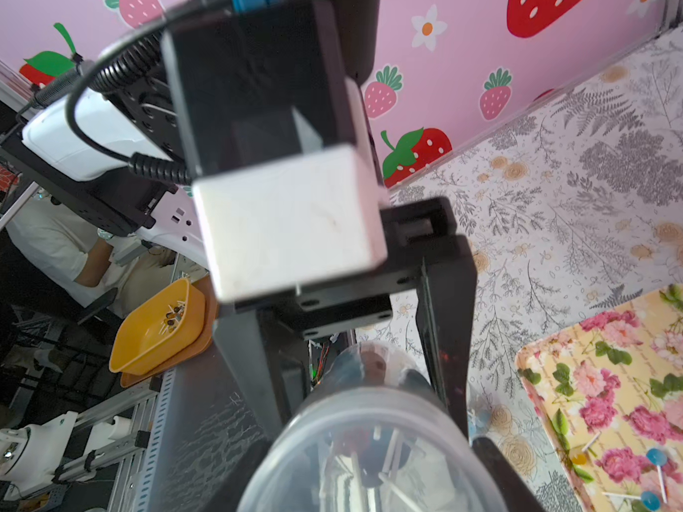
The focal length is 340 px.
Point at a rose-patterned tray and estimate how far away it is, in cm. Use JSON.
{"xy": [655, 375], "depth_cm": 36.4}
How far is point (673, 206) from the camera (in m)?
0.445
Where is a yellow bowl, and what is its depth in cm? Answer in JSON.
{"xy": [156, 346], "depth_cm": 75.0}
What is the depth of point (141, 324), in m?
0.890
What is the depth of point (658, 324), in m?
0.386
